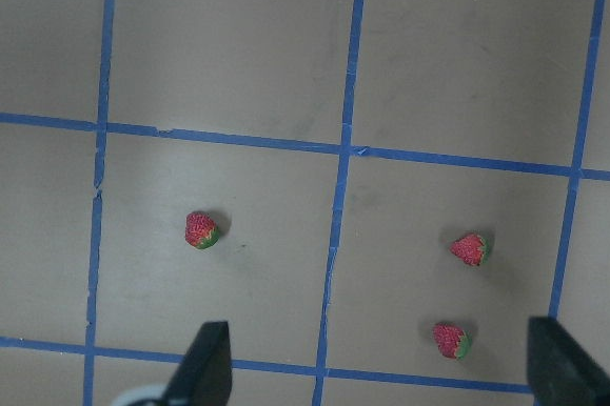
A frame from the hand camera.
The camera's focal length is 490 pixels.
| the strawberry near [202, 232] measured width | 3.1 cm |
